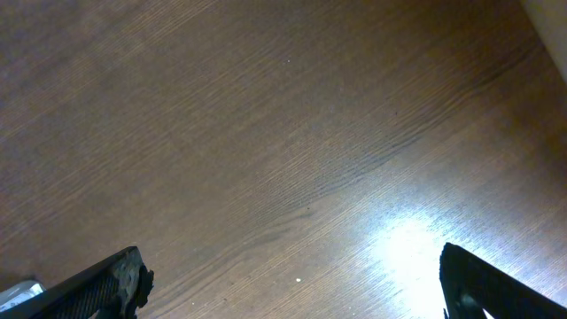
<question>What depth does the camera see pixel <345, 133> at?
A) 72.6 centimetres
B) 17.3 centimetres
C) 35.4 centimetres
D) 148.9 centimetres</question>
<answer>C) 35.4 centimetres</answer>
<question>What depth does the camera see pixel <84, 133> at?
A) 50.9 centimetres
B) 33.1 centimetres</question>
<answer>B) 33.1 centimetres</answer>
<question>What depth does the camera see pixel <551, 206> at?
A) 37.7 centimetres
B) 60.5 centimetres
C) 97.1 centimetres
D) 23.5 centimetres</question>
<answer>A) 37.7 centimetres</answer>
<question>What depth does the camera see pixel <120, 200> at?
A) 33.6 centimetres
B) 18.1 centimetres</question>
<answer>A) 33.6 centimetres</answer>
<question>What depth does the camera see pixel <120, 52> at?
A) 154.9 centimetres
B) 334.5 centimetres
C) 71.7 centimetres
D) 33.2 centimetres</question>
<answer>D) 33.2 centimetres</answer>
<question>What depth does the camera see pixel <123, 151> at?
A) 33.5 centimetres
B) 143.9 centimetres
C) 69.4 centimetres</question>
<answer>A) 33.5 centimetres</answer>
